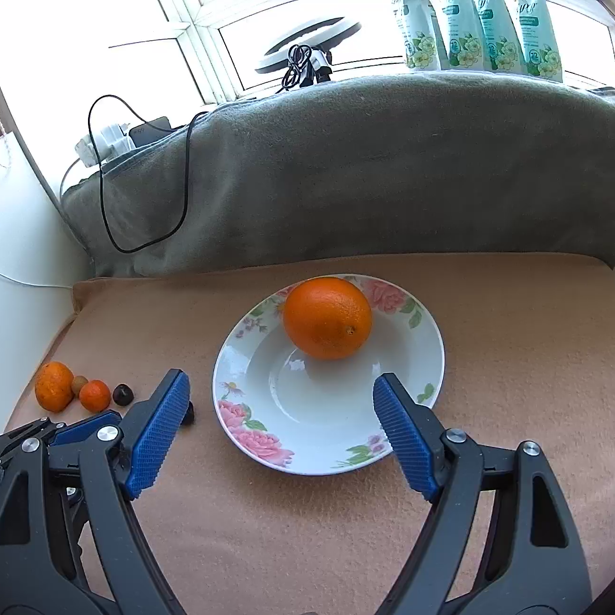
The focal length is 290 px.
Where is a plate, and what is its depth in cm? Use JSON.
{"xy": [296, 413], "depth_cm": 21.3}
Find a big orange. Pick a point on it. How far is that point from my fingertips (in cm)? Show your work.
Where the fingertips would meet: pixel (281, 380), depth ≈ 12.9 cm
Big orange: pixel (325, 314), depth ≈ 20.5 cm
Forward = object depth - fingertip depth = 20.5 - 12.9 = 7.6 cm
Right of the fingertips ≈ 3.2 cm
Down from the fingertips ≈ -2.6 cm
Straight-line distance = sqrt(forward^2 + right^2 + down^2) = sqrt(7.6^2 + 3.2^2 + (-2.6)^2) = 8.6 cm
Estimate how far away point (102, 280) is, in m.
0.457
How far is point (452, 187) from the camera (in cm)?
20.7
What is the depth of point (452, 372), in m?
0.192
